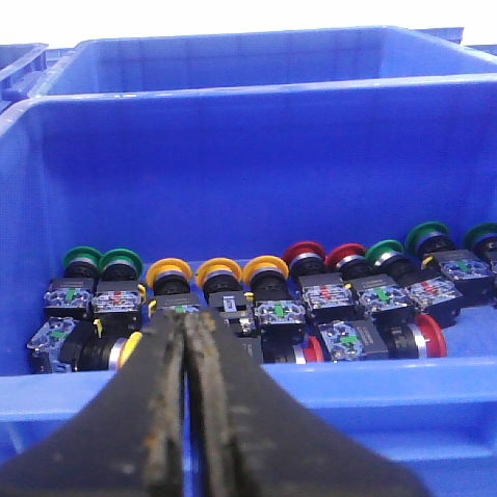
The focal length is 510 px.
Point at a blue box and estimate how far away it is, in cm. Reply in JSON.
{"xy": [354, 56], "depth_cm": 68.1}
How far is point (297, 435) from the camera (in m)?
0.065
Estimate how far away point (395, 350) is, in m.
0.342
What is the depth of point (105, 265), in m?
0.426
